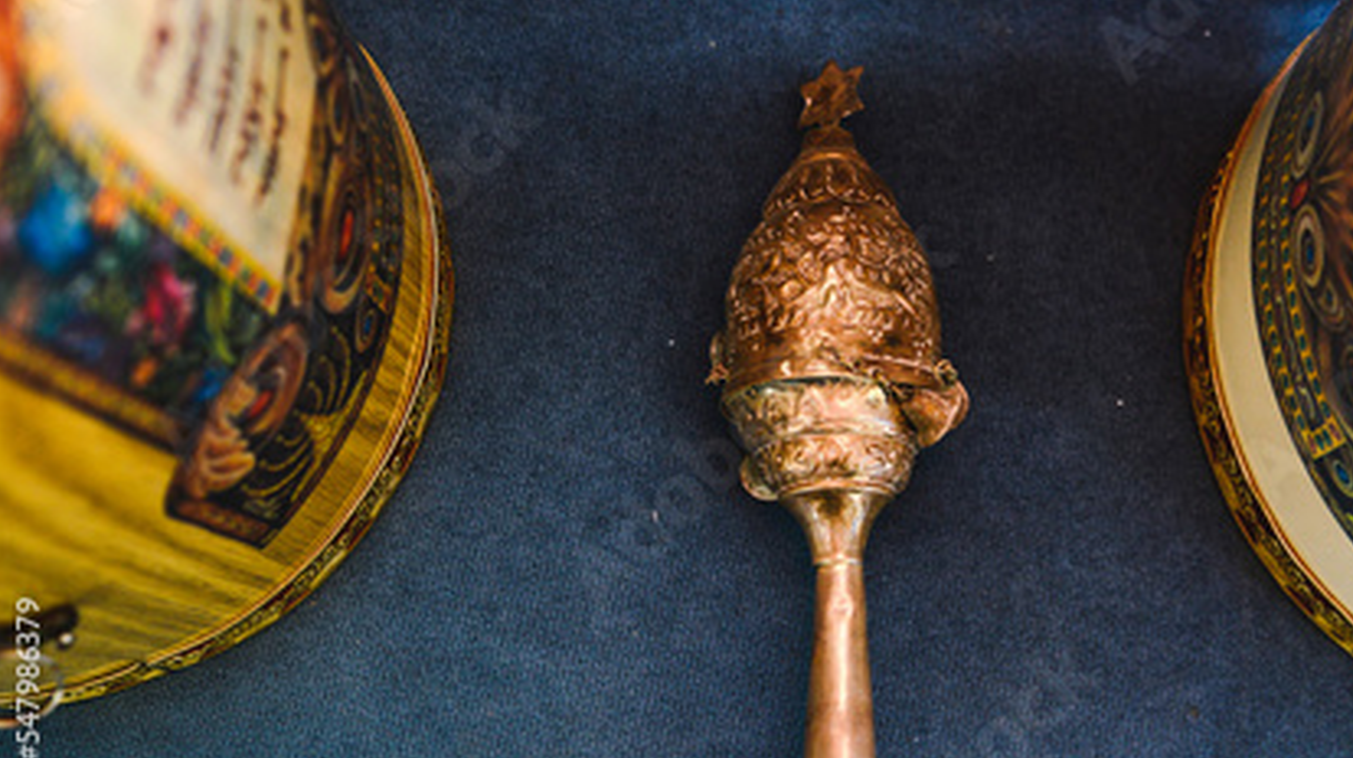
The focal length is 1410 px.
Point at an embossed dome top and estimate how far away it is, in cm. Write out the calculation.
Position in the image: (831, 269)
Opposite edges: (831, 63), (835, 374)
Span in pixels = √((835 − 831)² + (374 − 63)²) = 311 px
Actual span ≈ 8.0 cm
Distance = focal length × actual span ÷ span in pixels = 1410 × 8.0 ÷ 311 = 36.3 cm
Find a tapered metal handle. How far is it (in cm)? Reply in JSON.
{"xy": [838, 726], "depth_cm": 36.1}
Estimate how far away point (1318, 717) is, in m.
0.41
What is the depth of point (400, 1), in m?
0.44
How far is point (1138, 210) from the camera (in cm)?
43.3
